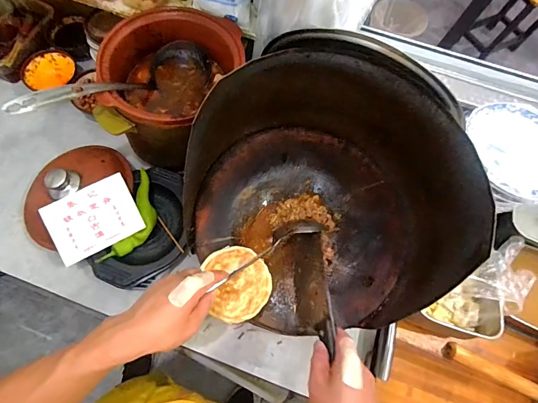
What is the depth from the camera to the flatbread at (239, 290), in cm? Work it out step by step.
Edges: (236, 245), (236, 324)
Actual size parallel to the image plane: about 12.7 cm
Apparent size = 324 - 245 = 79 px
Focal length: about 350 px
Distance from the camera = focal length * actual size / apparent size = 350 * 12.7 / 79 = 56.3 cm
